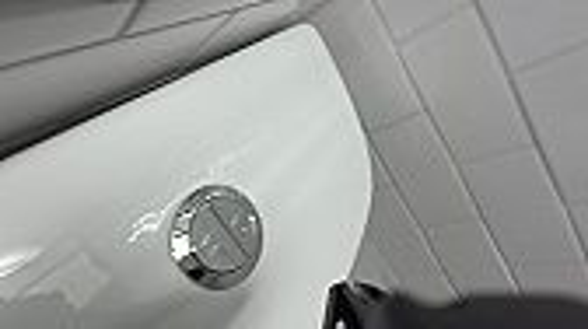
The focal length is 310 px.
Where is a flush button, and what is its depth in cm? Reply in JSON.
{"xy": [215, 243], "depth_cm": 18.1}
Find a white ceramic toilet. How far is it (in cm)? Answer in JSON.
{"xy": [246, 127], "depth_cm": 22.8}
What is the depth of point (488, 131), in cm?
33.7
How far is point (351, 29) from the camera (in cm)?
36.8
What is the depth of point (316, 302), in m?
0.226
